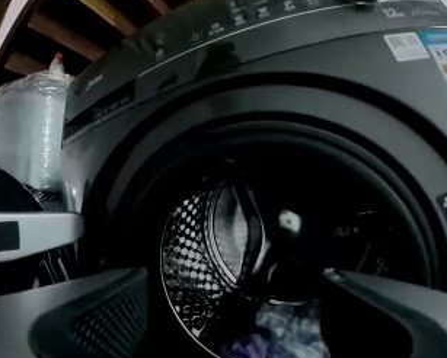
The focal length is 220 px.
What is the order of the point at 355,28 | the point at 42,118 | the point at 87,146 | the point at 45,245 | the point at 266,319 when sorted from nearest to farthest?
1. the point at 45,245
2. the point at 355,28
3. the point at 87,146
4. the point at 266,319
5. the point at 42,118

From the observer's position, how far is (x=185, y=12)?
23.8 cm

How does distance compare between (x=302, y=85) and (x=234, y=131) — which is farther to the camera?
(x=234, y=131)

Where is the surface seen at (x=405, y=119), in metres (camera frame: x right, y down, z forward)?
(0.159, -0.050, 0.154)

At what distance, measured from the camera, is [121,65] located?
0.275m

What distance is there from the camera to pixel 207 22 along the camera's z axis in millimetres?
222

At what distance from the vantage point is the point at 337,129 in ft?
0.590

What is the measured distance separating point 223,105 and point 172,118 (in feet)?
0.201

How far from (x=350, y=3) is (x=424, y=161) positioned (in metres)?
0.175

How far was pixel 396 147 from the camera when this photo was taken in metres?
0.159

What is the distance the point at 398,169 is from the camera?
0.160m

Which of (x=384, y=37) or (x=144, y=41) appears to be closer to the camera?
(x=384, y=37)

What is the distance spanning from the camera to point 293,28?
18.6 cm

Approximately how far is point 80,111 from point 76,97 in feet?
0.127

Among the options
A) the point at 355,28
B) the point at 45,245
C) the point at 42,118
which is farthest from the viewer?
the point at 42,118

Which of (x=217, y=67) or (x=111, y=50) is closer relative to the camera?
(x=217, y=67)

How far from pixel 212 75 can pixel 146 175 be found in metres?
0.138

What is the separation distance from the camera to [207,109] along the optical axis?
0.223 metres

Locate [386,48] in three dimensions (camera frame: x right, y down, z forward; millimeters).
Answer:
(153, -121, 156)

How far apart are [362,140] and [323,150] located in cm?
3.5

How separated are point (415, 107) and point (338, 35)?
9.8 cm

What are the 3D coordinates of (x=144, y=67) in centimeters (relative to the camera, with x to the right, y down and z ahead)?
(-10.1, -14.1, 25.3)

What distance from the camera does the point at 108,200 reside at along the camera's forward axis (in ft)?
0.910
